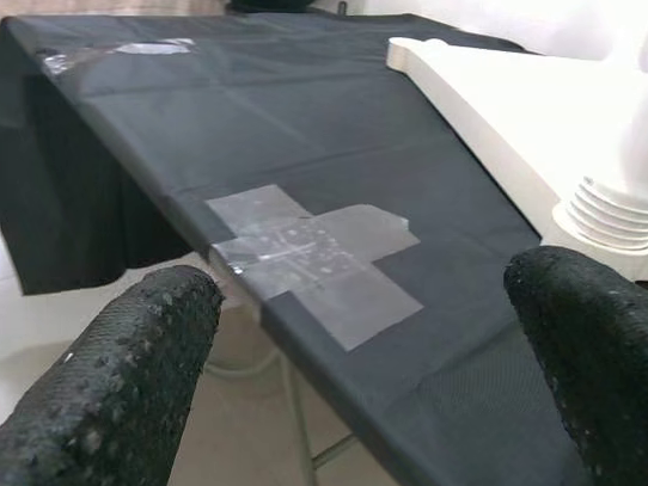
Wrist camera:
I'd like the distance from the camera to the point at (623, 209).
260 mm
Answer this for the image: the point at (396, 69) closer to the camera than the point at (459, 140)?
no
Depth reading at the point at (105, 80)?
504 mm
